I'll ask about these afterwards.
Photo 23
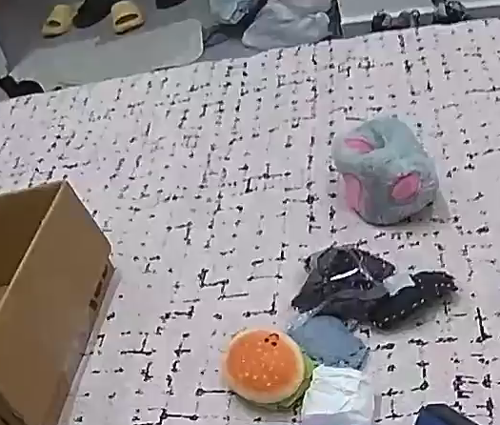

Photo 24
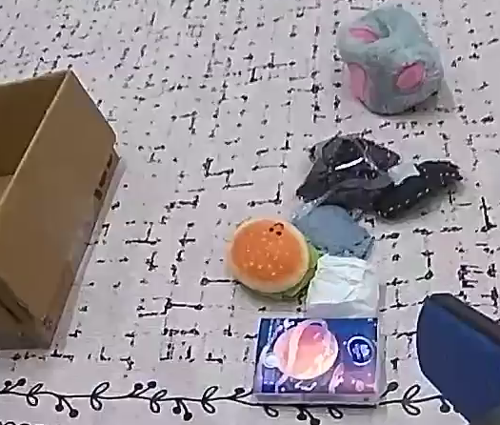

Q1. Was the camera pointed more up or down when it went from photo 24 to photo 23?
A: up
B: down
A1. A: up

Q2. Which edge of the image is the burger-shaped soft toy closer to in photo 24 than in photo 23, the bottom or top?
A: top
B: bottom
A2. A: top

